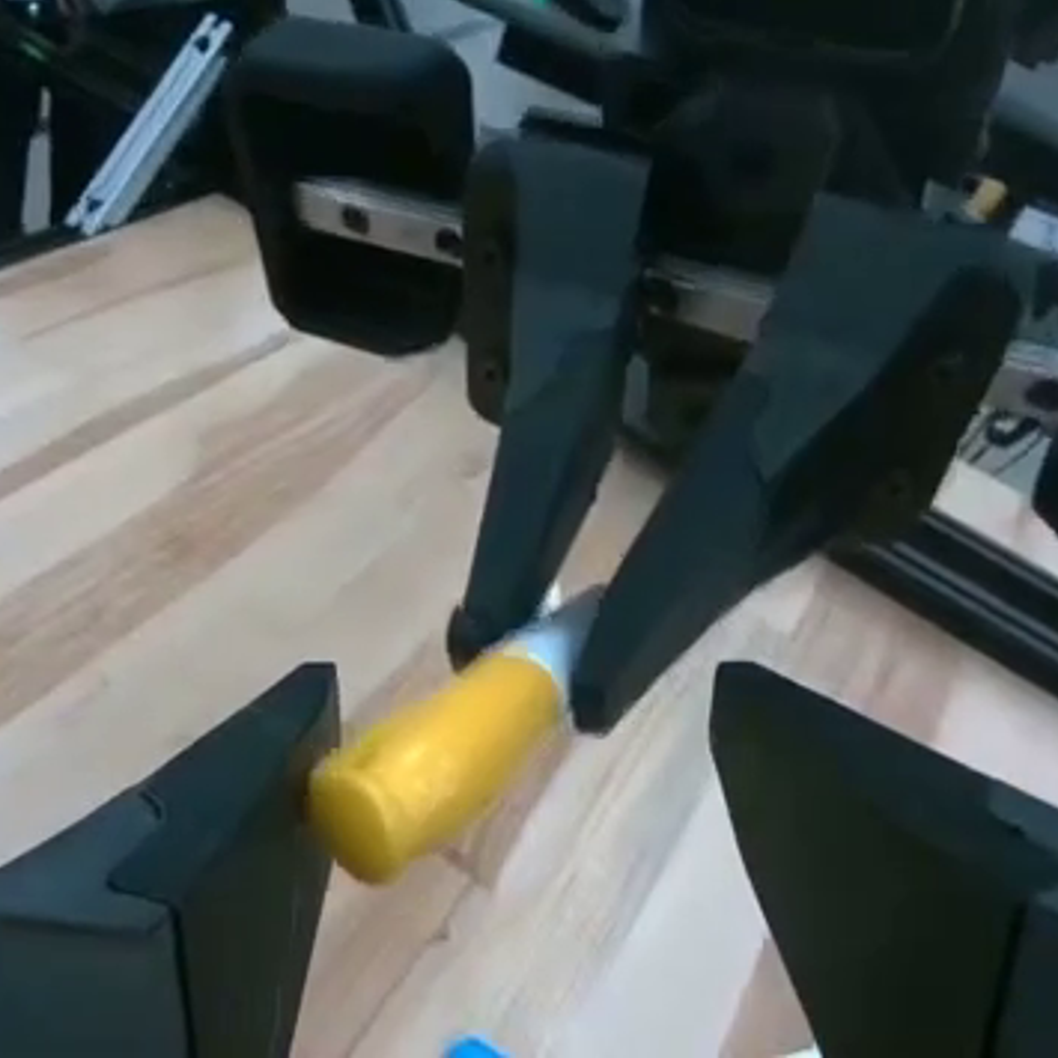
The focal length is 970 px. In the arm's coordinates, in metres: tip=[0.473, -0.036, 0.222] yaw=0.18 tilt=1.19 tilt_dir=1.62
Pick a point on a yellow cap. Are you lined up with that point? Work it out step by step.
Yellow cap: at (415, 779)
Going straight down, the gripper lands at: (529, 689)
Gap right in the picture ≈ -0.015 m
Gap up in the picture ≈ -0.018 m
Picture right, in the arm's axes = (cos(yaw), sin(yaw)) = (cos(0.18), sin(0.18)) = (0.984, 0.179)
Picture up, in the arm's axes = (-sin(yaw), cos(yaw)) = (-0.179, 0.984)
Move = gap right × picture right + gap up × picture up = -0.015 × (0.984, 0.179) + (-0.018) × (-0.179, 0.984) = (-0.012, -0.020) m
Target = tip + move = (0.473, -0.036) + (-0.012, -0.020) = (0.461, -0.056) m
Distance to move = √((-0.012)² + (-0.020)²) = 0.023 m
Lined up (within 0.02 m)? 0.023 ≥ 0.02, so no
